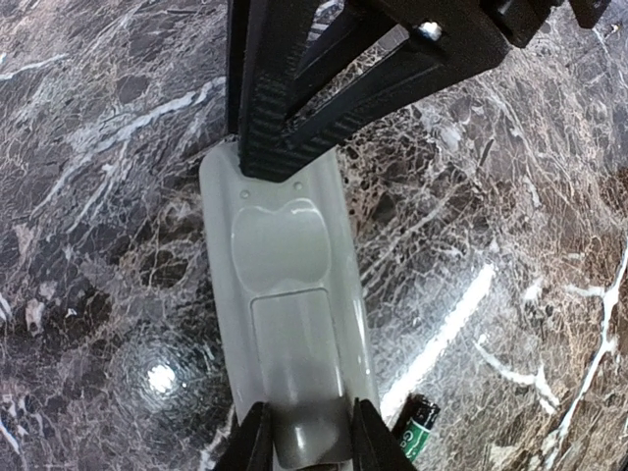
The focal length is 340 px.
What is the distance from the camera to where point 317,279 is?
10.0 cm

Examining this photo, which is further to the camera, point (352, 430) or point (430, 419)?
point (430, 419)

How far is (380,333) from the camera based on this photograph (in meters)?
0.123

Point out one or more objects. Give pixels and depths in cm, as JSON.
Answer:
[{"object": "remote control", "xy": [285, 314], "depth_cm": 9.9}]

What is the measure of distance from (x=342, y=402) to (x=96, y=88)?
0.167 metres

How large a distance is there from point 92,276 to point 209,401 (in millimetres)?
69

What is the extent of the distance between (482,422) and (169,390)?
0.134 meters

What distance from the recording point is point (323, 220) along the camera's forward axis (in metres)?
0.103

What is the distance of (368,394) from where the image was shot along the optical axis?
10.1cm

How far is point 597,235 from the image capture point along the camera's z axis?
0.136 meters

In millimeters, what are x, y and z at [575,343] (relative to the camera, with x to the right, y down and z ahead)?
(138, 55, 127)

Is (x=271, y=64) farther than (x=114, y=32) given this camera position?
No

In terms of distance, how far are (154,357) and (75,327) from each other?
3.9cm

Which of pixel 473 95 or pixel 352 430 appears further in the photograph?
pixel 473 95

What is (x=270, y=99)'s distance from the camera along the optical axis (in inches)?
3.01

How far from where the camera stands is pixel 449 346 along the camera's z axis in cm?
12.4

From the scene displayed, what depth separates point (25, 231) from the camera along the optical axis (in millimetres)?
118

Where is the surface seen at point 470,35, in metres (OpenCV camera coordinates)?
(0.038, -0.046, 0.062)
